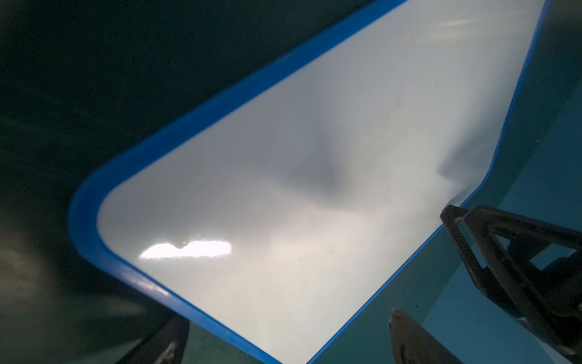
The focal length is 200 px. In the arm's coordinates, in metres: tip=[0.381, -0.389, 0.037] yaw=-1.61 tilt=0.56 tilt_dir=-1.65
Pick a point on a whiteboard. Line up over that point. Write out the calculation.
Whiteboard: pixel (315, 189)
Going straight down, the gripper lands at: (268, 273)
Error right in the picture ~ 0.028 m
Error up in the picture ~ 0.041 m
Picture right, in the arm's axes = (cos(yaw), sin(yaw)) = (cos(-1.61), sin(-1.61)) = (-0.039, -0.999)
Picture up, in the arm's axes = (-sin(yaw), cos(yaw)) = (0.999, -0.039)
Move = error right * picture right + error up * picture up = 0.028 * (-0.039, -0.999) + 0.041 * (0.999, -0.039) = (0.040, -0.030) m
Target = tip + move = (0.381, -0.389) + (0.040, -0.030) = (0.421, -0.419) m
Length of the move = sqrt(0.040**2 + (-0.030)**2) = 0.050 m
Lined up before the move (within 0.02 m)? 0.050 >= 0.02, so no
